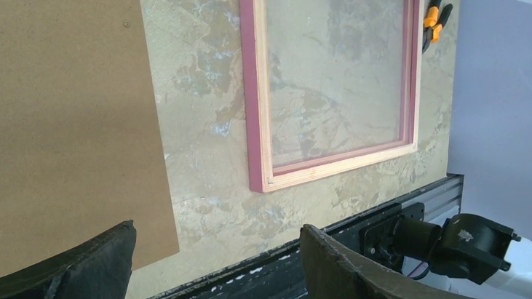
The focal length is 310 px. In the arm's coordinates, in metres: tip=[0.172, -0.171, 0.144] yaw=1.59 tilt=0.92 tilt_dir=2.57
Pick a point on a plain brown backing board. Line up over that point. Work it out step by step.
Plain brown backing board: pixel (44, 165)
Where the gripper would land: (129, 192)
Error right in the picture ≈ -0.058 m
Error up in the picture ≈ 0.024 m
Picture right, in the arm's axes = (cos(yaw), sin(yaw)) = (cos(1.59), sin(1.59)) = (-0.019, 1.000)
Picture up, in the arm's axes = (-sin(yaw), cos(yaw)) = (-1.000, -0.019)
Move = error right · picture right + error up · picture up = -0.058 · (-0.019, 1.000) + 0.024 · (-1.000, -0.019) = (-0.023, -0.058) m
Goal = tip + move = (0.172, -0.171) + (-0.023, -0.058) = (0.149, -0.229) m
Length of the move = √((-0.023)² + (-0.058)²) = 0.062 m
Lined up before the move (within 0.02 m)? 0.062 ≥ 0.02, so no
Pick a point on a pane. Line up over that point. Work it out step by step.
Pane: pixel (335, 39)
Where the gripper would land: (129, 192)
Error right in the picture ≈ 0.256 m
Error up in the picture ≈ 0.165 m
Picture right, in the arm's axes = (cos(yaw), sin(yaw)) = (cos(1.59), sin(1.59)) = (-0.019, 1.000)
Picture up, in the arm's axes = (-sin(yaw), cos(yaw)) = (-1.000, -0.019)
Move = error right · picture right + error up · picture up = 0.256 · (-0.019, 1.000) + 0.165 · (-1.000, -0.019) = (-0.170, 0.253) m
Goal = tip + move = (0.172, -0.171) + (-0.170, 0.253) = (0.002, 0.082) m
Length of the move = √((-0.170)² + 0.253²) = 0.305 m
Lined up before the move (within 0.02 m)? 0.305 ≥ 0.02, so no
